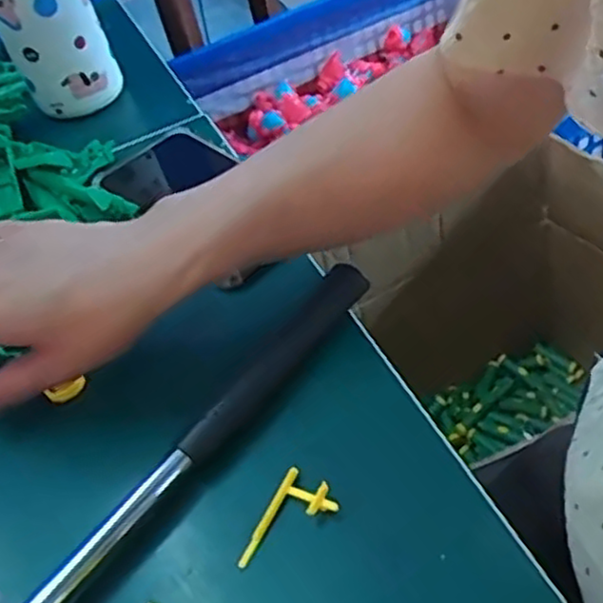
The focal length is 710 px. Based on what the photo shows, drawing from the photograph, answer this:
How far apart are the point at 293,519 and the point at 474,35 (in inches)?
8.32

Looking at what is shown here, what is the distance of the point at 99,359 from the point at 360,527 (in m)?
0.140

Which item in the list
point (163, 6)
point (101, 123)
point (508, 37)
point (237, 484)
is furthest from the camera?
point (163, 6)

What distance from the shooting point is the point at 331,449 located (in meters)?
0.322

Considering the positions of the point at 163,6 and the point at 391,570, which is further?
the point at 163,6

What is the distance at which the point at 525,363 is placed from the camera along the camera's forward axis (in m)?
1.120

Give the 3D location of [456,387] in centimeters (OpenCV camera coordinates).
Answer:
(24.0, 13.2, 110.3)

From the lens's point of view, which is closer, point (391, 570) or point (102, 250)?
point (391, 570)

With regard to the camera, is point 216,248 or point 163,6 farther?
point 163,6

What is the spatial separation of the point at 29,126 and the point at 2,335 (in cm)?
27.1

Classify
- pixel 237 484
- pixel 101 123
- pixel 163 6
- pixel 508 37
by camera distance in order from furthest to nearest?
pixel 163 6 > pixel 101 123 > pixel 237 484 > pixel 508 37

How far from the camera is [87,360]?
1.108 ft

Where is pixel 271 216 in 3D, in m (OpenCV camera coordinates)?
(-0.014, -0.040, 0.331)

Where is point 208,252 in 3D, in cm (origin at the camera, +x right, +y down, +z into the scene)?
(-4.1, -2.2, 32.5)

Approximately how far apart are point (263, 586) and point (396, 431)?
0.082 m

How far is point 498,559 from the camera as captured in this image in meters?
0.281

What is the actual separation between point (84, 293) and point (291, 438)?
11.2 cm

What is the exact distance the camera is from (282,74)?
4.366 feet

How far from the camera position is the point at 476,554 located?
0.284 metres

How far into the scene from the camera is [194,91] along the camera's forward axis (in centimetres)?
125.3

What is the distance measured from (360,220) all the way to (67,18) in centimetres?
31.1

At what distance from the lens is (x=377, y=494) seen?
304mm

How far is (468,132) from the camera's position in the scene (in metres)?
0.336
